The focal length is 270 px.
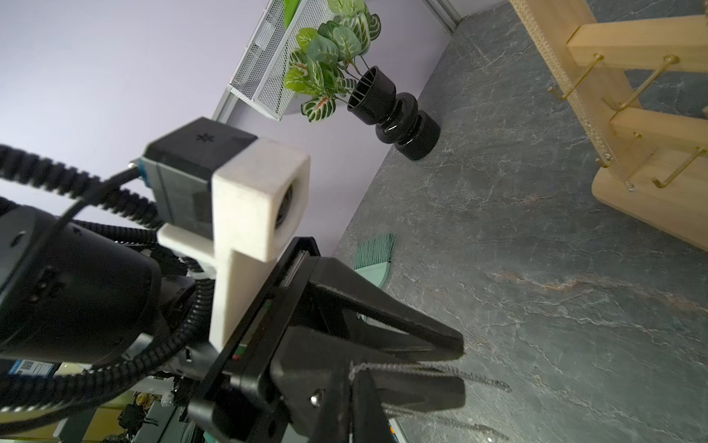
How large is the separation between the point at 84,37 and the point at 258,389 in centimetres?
69.3

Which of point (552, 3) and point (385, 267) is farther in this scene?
point (385, 267)

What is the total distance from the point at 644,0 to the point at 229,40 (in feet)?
2.17

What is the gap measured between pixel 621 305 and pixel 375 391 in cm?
30.2

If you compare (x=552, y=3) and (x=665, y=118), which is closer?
(x=552, y=3)

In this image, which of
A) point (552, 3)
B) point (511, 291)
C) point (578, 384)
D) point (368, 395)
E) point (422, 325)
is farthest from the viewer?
point (511, 291)

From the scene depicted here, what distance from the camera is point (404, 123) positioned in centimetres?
52.8

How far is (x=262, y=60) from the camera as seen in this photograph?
1.889 feet

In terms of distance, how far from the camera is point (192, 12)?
0.53 metres

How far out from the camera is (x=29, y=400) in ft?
0.31

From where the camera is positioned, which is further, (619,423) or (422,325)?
(619,423)

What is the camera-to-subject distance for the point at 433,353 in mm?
137

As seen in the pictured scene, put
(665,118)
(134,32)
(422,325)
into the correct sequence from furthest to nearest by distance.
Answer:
(134,32) → (665,118) → (422,325)

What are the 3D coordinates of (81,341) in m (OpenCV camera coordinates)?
(-0.115, 0.047, 0.113)

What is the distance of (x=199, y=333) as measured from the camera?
13.0 cm

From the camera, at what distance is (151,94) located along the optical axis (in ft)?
1.76

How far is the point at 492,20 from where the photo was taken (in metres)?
0.58

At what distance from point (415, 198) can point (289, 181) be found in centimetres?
49.4

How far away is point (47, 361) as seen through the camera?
0.349 ft

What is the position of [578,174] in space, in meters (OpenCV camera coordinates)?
(0.266, -0.052, 0.332)

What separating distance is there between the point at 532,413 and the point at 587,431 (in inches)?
1.70

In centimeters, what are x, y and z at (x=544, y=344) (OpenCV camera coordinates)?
(19.9, 12.0, 29.2)

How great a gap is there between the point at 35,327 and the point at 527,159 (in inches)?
18.98
